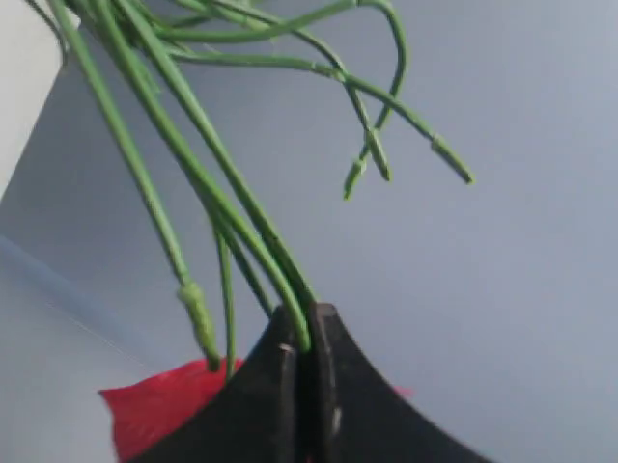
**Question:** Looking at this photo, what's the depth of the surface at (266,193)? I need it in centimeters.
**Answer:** around 84.4 cm

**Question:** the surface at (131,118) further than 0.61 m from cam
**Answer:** yep

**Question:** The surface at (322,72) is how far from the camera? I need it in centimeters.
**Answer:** around 76.4 cm

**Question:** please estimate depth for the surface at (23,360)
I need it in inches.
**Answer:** around 40.1 in

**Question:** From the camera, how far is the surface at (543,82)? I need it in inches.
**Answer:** around 28.8 in

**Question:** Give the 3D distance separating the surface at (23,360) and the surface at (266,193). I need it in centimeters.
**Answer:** around 65.8 cm

